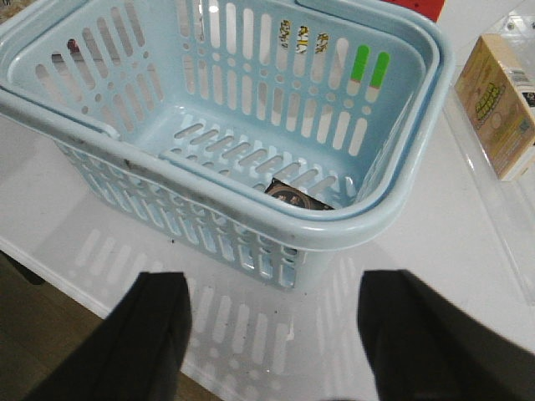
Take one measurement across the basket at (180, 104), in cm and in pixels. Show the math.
Physical size: about 23.4 cm
Edge pixels: (58, 144), (425, 144)
Size in pixels = 425 - 58 = 367 px
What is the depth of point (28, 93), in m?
0.275
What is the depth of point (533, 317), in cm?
38.5
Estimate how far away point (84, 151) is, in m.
0.265
